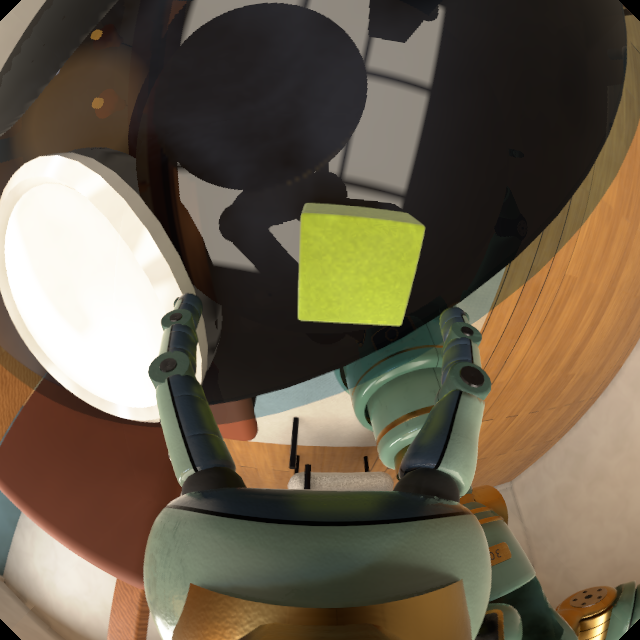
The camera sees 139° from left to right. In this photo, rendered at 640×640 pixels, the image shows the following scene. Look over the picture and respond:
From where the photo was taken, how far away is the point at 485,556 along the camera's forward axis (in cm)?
2.2

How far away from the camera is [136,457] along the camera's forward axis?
0.264m

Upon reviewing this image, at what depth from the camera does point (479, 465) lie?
214.9 centimetres

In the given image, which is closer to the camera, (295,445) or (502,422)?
(295,445)

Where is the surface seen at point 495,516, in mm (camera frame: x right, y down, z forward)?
(214, 240, 207)

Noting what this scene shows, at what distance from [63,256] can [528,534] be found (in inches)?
190.72

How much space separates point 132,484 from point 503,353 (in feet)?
5.204

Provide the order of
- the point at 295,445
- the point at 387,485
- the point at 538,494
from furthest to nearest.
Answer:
the point at 538,494 > the point at 295,445 > the point at 387,485

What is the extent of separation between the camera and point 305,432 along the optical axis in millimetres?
1561

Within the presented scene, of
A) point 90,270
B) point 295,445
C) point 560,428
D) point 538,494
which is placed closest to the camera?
point 90,270

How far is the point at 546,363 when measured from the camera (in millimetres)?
1270

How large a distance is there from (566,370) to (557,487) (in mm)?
2221

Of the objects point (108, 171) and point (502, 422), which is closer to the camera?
point (108, 171)

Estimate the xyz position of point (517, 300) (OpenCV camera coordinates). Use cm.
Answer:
(94.1, -9.3, 101.0)

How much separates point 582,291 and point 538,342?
1.365ft

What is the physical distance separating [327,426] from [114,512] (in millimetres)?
1418

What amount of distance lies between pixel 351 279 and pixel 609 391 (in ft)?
11.491

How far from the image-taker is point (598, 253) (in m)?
0.817

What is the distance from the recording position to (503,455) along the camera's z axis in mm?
2076

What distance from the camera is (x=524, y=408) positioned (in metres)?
1.554

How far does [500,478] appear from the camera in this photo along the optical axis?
2609mm

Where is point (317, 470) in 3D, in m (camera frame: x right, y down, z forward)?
(-0.021, 1.264, 1.969)
